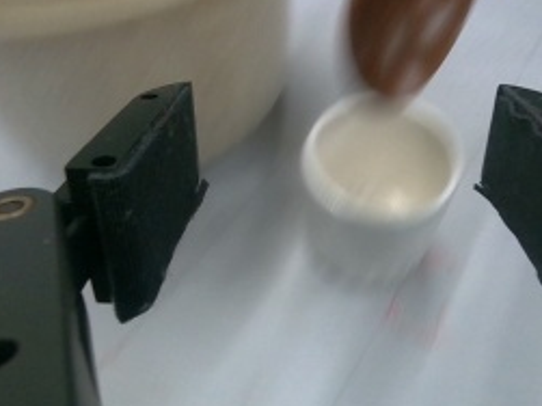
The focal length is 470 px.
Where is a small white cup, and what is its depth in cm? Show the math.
Pixel: (383, 156)
Edges: (334, 265), (409, 102)
Apparent size = √((409 - 334)² + (265 - 102)²) = 179 px
Actual size ≈ 8.0 cm
Distance = focal length · actual size / apparent size = 470 · 8.0 / 179 = 21.0 cm
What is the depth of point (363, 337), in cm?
21.4
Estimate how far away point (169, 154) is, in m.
0.097
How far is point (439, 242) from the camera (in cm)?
24.3
